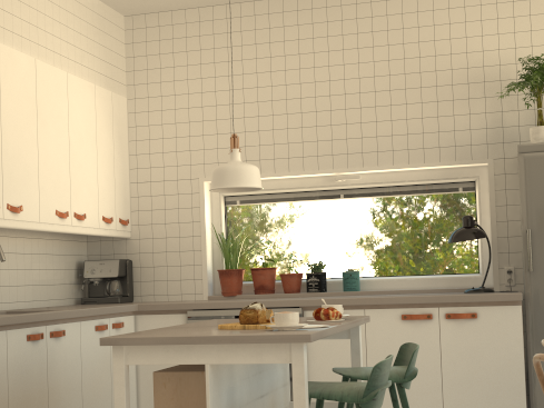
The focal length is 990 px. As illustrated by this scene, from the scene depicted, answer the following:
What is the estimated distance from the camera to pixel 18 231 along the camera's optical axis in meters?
5.80

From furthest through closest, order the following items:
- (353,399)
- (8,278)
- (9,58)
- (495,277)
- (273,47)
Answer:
(273,47)
(495,277)
(8,278)
(9,58)
(353,399)

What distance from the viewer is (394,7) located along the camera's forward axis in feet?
20.8

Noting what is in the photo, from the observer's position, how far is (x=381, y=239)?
645 cm

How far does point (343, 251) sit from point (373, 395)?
9.86ft

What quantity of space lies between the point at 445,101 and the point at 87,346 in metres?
2.68

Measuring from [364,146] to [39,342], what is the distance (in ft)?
8.34

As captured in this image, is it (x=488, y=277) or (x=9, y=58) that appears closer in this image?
(x=9, y=58)

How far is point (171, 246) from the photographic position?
6605mm

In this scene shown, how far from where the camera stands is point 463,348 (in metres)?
5.56

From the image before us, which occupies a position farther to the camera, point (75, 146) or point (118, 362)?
point (75, 146)

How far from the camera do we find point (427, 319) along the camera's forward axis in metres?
5.62

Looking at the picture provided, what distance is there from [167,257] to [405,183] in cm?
165

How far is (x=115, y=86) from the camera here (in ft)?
21.5

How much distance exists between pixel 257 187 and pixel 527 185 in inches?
81.9

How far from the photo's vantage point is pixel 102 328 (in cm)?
552

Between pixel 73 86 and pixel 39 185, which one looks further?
pixel 73 86

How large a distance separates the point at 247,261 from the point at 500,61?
2.07 m

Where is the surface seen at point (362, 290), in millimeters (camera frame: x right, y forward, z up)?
(582, 6422, -564)

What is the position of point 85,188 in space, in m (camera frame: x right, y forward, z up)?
(-1.14, 5.98, 0.09)

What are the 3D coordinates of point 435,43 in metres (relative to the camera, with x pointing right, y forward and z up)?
(1.02, 6.27, 1.00)

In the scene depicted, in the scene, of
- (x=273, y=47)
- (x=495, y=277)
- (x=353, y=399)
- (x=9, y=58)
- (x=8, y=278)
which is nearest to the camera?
(x=353, y=399)

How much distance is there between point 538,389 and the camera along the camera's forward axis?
5495 millimetres
